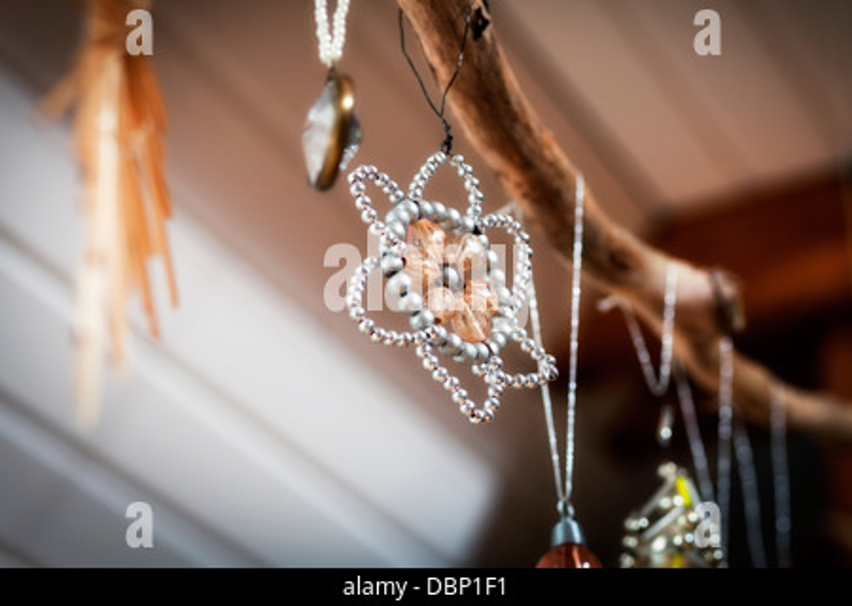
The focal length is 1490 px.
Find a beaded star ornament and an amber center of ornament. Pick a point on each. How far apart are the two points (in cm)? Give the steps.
Beaded star ornament: at (447, 285), depth ≈ 46.5 cm
Amber center of ornament: at (451, 279), depth ≈ 46.5 cm
Gap in the image plane ≈ 0.2 cm
Depth gap = 46.5 − 46.5 = 0.0 cm
Total distance = √(gap in the image plane² + depth gap²) = √(0.2² + 0.0²) = 0.2 cm
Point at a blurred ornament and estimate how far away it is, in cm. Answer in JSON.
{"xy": [673, 527], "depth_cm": 57.1}
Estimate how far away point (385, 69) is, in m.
0.796
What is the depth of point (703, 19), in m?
0.842
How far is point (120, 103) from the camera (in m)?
0.628
